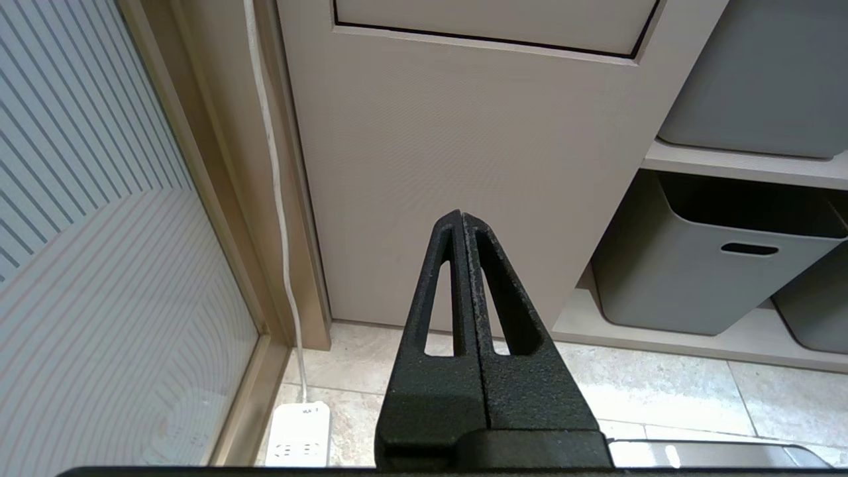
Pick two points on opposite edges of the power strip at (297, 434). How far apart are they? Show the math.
Real size ≈ 9.8 cm
Edges: (269, 434), (330, 434)
Apparent size = 330 − 269 = 61 px
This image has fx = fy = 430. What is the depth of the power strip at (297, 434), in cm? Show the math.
Distance = focal length × real size / apparent size = 430 × 9.8 / 61 = 69.1 cm
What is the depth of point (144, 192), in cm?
39.3
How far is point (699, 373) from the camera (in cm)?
82.6
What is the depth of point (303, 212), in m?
0.59
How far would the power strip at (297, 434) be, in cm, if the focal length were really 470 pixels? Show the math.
Distance = focal length × real size / apparent size = 470 × 9.8 / 61 = 75.5 cm
